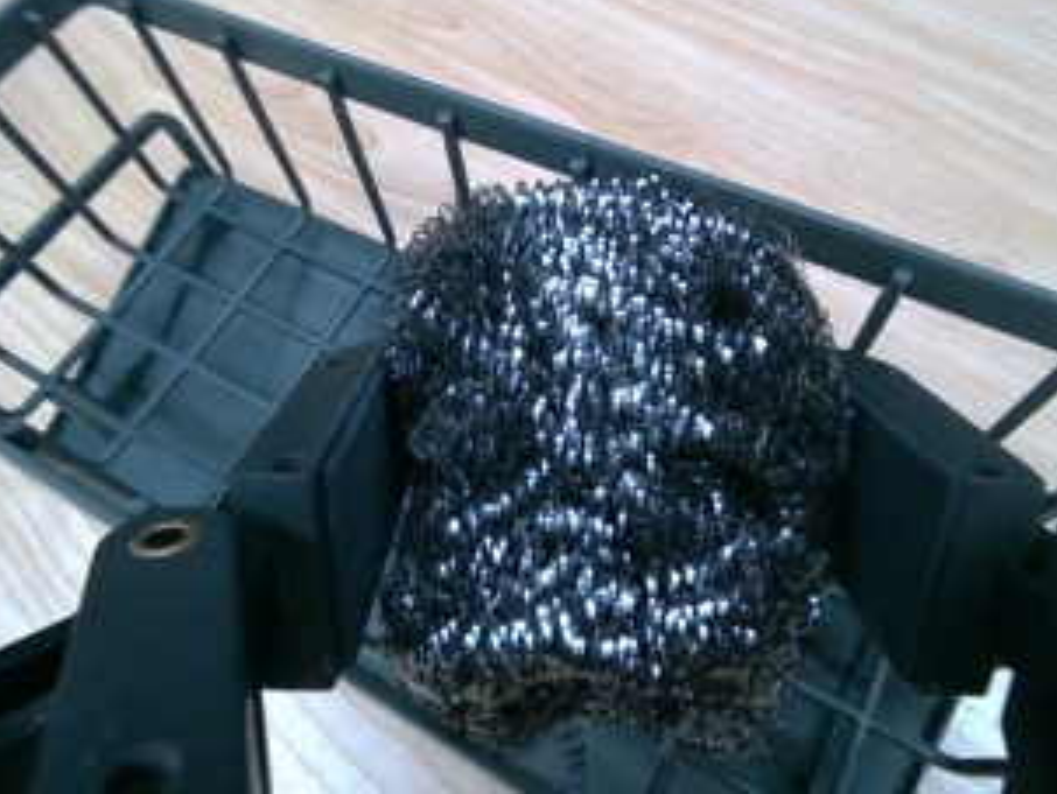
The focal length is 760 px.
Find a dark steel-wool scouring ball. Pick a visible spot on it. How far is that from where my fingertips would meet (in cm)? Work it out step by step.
Where the fingertips would meet: pixel (597, 418), depth ≈ 11.2 cm
Dark steel-wool scouring ball: pixel (617, 376), depth ≈ 7.0 cm
Forward = object depth - fingertip depth = 7.0 - 11.2 = -4.2 cm
Right of the fingertips ≈ -0.1 cm
Down from the fingertips ≈ -0.6 cm
Distance = √(forward² + right² + down²) = √((-4.2)² + (-0.1)² + (-0.6)²) = 4.2 cm
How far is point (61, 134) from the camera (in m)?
0.287
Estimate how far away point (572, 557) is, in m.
0.067
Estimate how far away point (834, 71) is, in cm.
27.1
